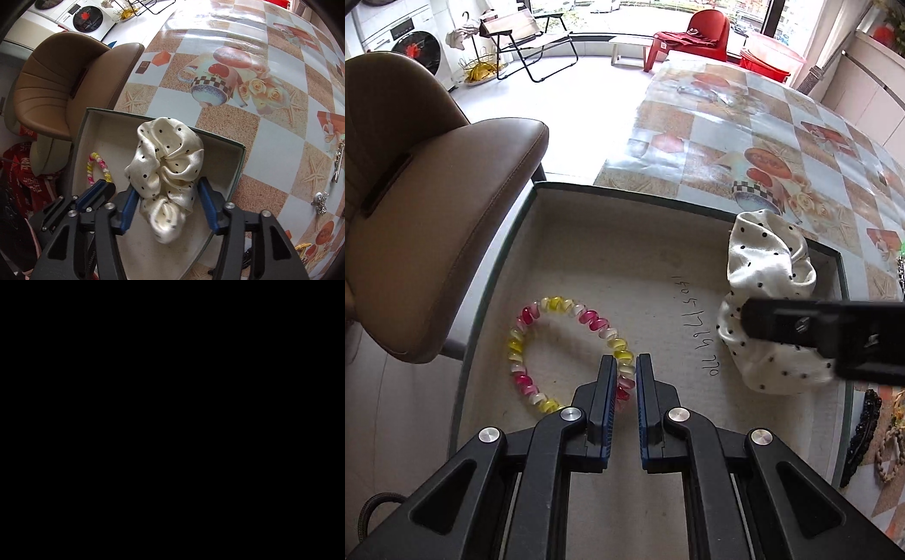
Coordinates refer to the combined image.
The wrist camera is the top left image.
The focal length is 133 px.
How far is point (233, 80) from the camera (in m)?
0.128
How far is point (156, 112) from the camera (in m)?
0.162
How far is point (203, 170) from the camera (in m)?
0.128
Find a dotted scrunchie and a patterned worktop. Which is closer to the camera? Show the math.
Dotted scrunchie: at (168, 159), depth ≈ 10.3 cm
Patterned worktop: at (216, 120), depth ≈ 13.4 cm
Depths: 10.3 < 13.4
Answer: dotted scrunchie
